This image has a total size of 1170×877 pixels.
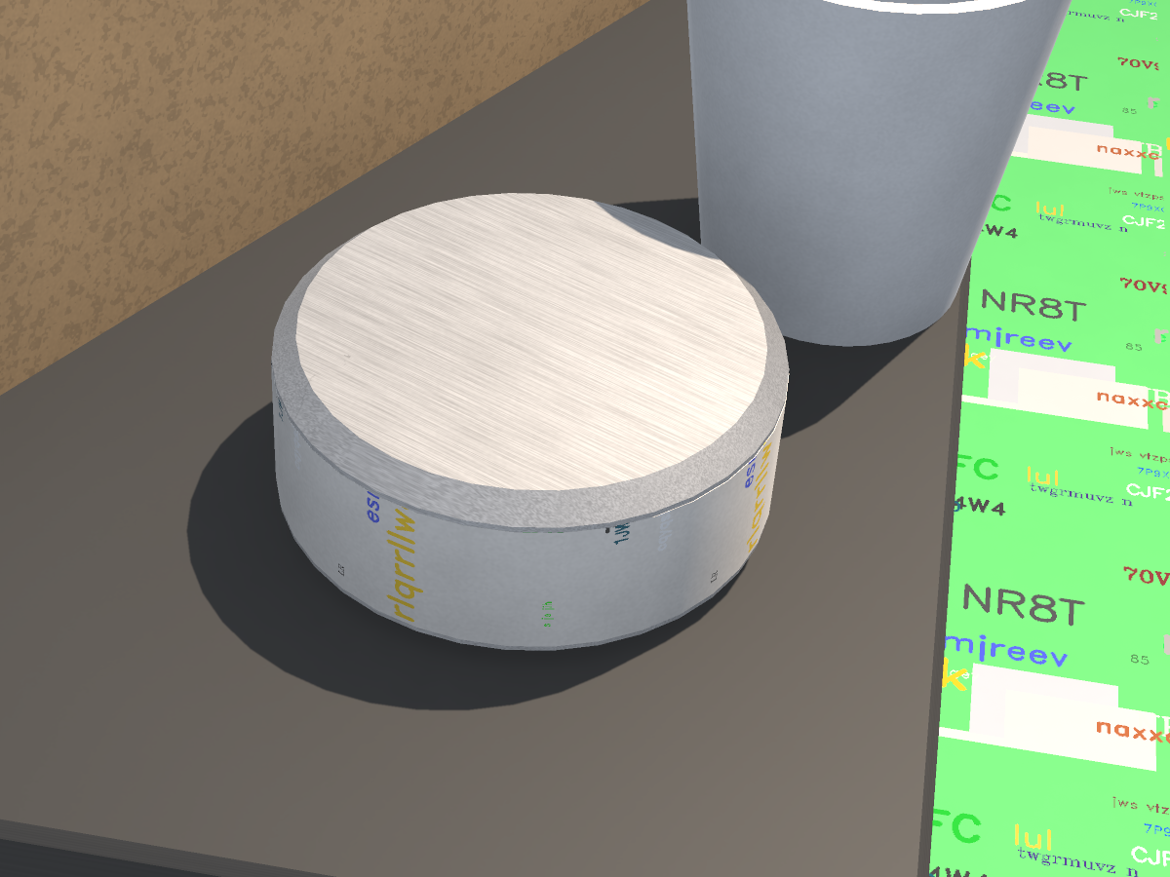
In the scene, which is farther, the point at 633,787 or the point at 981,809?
the point at 981,809

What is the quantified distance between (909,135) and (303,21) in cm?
11.6

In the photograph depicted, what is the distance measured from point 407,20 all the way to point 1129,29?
62.95 inches

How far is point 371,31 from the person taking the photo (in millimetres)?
451

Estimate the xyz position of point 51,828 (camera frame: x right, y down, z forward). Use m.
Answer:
(-0.079, 0.058, 0.343)

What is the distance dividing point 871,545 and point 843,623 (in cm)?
2.0

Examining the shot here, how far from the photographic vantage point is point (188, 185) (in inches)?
16.87

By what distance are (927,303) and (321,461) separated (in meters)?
0.132

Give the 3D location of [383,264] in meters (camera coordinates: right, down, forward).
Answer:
(-0.034, -0.029, 0.391)

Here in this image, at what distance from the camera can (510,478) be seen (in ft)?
1.159

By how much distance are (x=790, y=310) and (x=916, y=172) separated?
0.135 feet

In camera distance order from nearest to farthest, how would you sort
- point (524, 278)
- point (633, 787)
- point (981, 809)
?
1. point (633, 787)
2. point (524, 278)
3. point (981, 809)

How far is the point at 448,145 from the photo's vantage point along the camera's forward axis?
1.575 feet

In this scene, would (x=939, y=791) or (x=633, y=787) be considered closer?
(x=633, y=787)

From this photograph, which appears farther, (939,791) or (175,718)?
(939,791)

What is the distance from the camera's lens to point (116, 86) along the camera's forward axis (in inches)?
15.77

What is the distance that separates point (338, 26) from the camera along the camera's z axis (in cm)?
44.2

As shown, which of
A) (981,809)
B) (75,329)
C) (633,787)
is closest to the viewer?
(633,787)

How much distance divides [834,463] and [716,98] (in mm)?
68

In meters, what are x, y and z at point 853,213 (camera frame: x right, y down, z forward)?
(0.048, -0.040, 0.412)

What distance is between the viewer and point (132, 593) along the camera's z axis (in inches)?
14.93

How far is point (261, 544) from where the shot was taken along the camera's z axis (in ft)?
1.278

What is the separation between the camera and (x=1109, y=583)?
1.454 m
